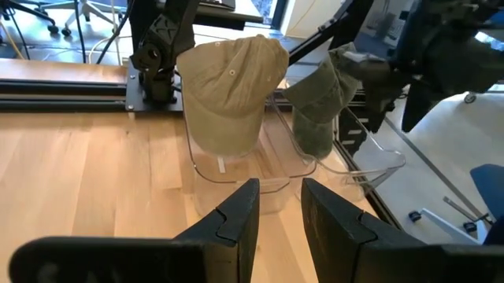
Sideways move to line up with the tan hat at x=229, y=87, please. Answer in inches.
left by 2.0 in
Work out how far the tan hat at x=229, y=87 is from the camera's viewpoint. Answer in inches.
15.9 in
